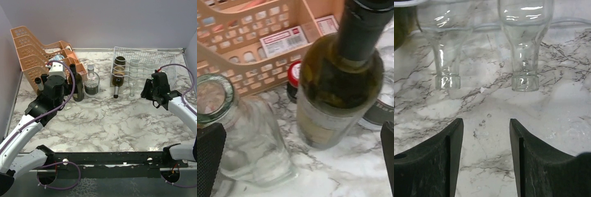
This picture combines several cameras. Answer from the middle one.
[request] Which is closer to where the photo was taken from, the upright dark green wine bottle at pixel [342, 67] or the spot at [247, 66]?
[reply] The upright dark green wine bottle at pixel [342, 67].
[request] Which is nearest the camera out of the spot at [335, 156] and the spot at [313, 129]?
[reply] The spot at [313, 129].
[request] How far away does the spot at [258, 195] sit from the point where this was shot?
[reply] 379 mm.
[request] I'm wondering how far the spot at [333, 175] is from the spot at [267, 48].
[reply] 213 mm.
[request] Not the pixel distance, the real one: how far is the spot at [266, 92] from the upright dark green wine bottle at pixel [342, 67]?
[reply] 241 mm.
